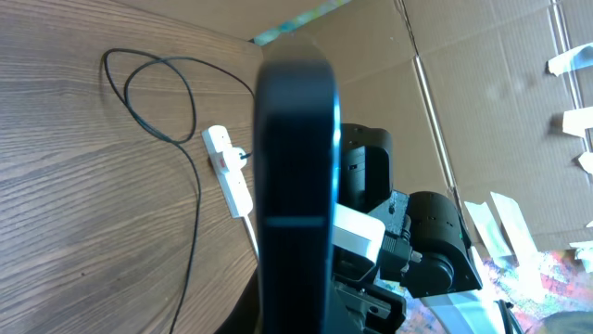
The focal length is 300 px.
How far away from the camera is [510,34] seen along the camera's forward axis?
73.0 cm

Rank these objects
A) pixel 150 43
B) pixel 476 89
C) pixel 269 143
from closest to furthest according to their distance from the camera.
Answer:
pixel 269 143, pixel 150 43, pixel 476 89

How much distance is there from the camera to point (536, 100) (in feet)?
2.423

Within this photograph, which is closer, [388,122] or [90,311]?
[90,311]

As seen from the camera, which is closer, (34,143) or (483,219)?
(34,143)

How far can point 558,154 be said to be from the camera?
2.442ft

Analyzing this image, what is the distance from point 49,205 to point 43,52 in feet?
0.703

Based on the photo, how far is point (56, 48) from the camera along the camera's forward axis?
0.430 metres

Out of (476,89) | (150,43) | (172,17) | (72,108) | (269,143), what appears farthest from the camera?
(476,89)

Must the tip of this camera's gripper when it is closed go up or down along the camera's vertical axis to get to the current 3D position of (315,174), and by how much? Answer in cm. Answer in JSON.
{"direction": "up", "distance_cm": 3.2}

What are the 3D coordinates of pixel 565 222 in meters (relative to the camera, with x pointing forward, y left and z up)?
(0.769, -0.692, -0.141)

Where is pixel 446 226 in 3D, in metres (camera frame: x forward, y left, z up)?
(0.241, -0.120, -0.048)

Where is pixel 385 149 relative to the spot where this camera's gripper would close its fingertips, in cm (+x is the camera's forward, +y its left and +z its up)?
(13.4, -6.8, 4.7)

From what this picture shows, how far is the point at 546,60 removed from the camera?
0.715m

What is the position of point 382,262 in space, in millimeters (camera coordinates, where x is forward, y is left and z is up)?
(161, -45, -51)

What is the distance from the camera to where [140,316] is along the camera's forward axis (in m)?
0.438

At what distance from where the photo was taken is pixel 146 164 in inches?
20.14

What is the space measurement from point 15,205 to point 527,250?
1.084m

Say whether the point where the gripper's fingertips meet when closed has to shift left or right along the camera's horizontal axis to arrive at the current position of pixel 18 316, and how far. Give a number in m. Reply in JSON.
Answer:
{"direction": "left", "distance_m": 0.303}

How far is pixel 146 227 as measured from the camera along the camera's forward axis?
1.584 feet

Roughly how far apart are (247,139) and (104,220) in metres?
0.422

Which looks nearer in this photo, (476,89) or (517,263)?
(476,89)

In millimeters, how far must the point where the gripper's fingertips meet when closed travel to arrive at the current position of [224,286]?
560

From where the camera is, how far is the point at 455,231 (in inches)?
9.47

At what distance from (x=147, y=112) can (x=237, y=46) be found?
1.379 ft

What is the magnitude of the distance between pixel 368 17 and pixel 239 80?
0.404 metres

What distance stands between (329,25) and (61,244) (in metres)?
0.832
